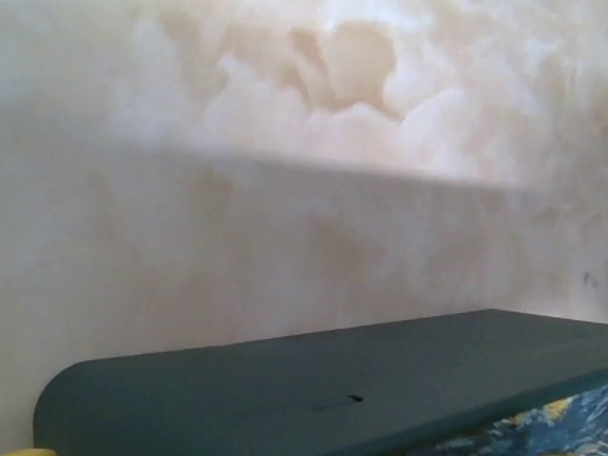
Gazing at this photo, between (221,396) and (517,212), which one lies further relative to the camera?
(517,212)

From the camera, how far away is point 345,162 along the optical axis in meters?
0.17

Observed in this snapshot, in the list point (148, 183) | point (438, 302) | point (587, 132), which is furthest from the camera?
point (587, 132)

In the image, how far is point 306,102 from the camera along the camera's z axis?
0.513ft

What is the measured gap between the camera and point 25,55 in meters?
0.11

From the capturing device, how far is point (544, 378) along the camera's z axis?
10.4cm

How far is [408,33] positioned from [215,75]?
71mm

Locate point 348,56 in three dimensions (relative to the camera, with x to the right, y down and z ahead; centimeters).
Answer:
(1.3, -4.9, 16.5)

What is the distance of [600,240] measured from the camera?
258 millimetres

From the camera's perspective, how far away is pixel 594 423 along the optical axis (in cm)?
10.5

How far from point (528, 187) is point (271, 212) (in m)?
0.12

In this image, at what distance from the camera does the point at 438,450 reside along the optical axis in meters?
0.08

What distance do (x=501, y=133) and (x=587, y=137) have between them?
0.208ft

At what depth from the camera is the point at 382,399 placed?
92 mm

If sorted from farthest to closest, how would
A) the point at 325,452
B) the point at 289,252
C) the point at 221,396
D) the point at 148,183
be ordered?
1. the point at 289,252
2. the point at 148,183
3. the point at 221,396
4. the point at 325,452

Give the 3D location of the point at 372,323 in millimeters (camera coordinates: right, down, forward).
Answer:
(21, 30, 172)

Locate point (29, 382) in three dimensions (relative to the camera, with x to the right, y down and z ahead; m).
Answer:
(-0.057, 0.032, 0.113)

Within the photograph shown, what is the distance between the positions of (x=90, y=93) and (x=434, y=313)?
0.13 metres

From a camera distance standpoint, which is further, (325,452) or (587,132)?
(587,132)

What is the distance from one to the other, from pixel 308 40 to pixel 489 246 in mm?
102

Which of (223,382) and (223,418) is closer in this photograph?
(223,418)

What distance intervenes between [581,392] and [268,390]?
0.189ft

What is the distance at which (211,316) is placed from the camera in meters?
0.14
